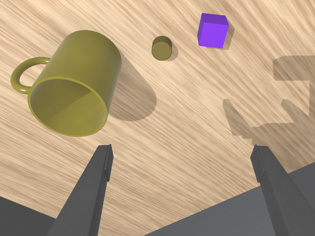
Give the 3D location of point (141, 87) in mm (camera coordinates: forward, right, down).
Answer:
(415, -25, -48)

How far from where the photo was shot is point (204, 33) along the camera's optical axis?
0.319 metres

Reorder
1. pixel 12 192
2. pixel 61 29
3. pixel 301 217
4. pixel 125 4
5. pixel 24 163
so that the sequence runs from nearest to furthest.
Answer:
pixel 301 217
pixel 125 4
pixel 61 29
pixel 24 163
pixel 12 192

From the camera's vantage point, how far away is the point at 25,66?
1.103 feet

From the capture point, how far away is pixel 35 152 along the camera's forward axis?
0.537 metres

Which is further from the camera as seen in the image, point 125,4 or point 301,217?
point 125,4

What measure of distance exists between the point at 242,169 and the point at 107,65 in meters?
0.370

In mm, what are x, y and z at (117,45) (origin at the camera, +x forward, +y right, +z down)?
(367, -56, -102)

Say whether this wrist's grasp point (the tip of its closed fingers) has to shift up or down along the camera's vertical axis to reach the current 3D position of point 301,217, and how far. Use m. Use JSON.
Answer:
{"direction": "down", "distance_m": 0.023}

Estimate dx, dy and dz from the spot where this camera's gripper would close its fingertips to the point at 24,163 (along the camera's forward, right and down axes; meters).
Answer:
(0.423, -0.300, 0.081)

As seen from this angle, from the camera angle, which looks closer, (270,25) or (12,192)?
(270,25)

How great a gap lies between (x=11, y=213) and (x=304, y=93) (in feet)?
8.257

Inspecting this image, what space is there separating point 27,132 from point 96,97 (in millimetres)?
203

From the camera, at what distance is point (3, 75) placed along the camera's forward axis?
1.344ft

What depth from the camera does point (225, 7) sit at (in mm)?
326

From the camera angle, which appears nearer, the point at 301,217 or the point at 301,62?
the point at 301,217

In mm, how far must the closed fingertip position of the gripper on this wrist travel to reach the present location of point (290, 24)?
289

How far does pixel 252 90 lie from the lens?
1.344ft

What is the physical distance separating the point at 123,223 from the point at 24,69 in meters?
0.545

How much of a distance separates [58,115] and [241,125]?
0.996 ft

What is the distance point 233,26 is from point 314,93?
0.181 m

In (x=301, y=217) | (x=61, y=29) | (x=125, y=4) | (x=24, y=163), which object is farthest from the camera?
(x=24, y=163)

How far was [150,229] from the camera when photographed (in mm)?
751

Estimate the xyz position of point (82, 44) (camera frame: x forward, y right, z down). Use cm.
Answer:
(32.3, -9.3, -9.1)

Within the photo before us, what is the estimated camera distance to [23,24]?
35.2 centimetres

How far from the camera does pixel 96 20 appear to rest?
1.130ft

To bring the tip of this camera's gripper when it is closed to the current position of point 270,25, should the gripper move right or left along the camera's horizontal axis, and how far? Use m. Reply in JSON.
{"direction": "right", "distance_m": 0.134}
